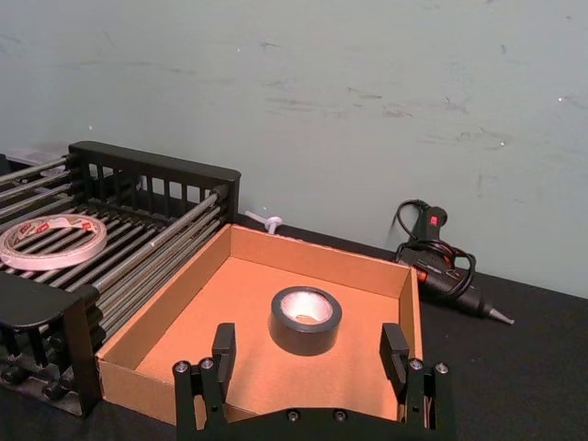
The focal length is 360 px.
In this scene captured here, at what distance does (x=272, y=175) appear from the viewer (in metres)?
0.483

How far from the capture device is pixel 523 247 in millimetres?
424

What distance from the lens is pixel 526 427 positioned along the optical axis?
254mm

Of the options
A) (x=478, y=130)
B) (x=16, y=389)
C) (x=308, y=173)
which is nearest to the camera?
(x=16, y=389)

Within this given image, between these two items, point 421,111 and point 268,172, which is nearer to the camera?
point 421,111

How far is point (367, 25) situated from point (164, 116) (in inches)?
11.36

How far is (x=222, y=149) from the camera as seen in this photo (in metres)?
0.489

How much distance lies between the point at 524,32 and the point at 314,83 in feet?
0.696

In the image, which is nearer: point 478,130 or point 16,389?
point 16,389

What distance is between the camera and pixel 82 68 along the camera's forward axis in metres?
0.506

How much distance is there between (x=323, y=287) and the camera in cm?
37.6

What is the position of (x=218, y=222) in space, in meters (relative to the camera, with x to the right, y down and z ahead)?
(-0.083, -0.003, 0.384)

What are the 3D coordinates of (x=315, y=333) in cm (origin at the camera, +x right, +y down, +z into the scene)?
(1.5, 8.3, 27.8)

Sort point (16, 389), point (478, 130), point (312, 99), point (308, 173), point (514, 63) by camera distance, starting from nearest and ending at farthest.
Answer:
point (16, 389) < point (514, 63) < point (478, 130) < point (312, 99) < point (308, 173)

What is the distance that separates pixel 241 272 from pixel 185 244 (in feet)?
0.255

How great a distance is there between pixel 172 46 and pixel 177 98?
2.48 inches

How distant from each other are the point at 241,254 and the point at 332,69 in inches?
9.17

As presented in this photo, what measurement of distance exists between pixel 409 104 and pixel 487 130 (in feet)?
0.288

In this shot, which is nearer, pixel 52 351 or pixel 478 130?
pixel 52 351

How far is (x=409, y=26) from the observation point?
0.369m

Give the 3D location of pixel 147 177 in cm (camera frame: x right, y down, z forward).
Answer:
(-16.8, -5.4, 40.8)

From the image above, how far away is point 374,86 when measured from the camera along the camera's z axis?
401 mm

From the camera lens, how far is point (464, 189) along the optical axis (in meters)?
0.418
